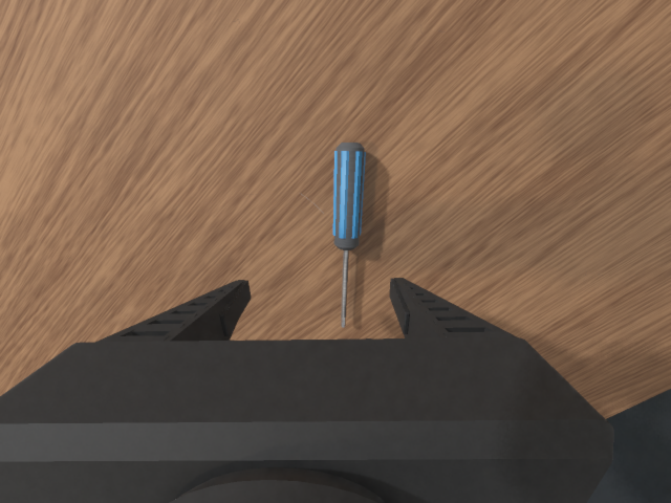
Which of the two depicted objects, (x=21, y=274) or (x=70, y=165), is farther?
(x=21, y=274)

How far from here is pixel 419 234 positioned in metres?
0.19

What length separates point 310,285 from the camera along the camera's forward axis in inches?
8.03

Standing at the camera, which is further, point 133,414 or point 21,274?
point 21,274

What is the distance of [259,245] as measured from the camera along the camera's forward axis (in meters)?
0.19

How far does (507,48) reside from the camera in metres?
0.15

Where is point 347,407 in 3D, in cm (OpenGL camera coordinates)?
(0.2, -2.5, -4.0)

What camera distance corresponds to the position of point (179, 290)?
20.8 cm

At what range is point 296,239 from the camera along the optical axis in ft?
0.62

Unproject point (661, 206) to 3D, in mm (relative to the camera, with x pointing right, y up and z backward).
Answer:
(233, 32, -177)

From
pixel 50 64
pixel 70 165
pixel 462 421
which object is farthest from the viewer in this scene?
pixel 70 165

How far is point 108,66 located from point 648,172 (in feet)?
1.17

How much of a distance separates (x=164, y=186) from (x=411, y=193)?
0.579 ft

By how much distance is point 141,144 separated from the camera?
0.17 metres

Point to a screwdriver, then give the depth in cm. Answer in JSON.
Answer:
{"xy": [347, 205], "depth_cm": 16.2}

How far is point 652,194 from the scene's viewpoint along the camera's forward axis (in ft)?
0.57

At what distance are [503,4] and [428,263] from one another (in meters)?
0.16

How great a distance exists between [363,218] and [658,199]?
20.9cm
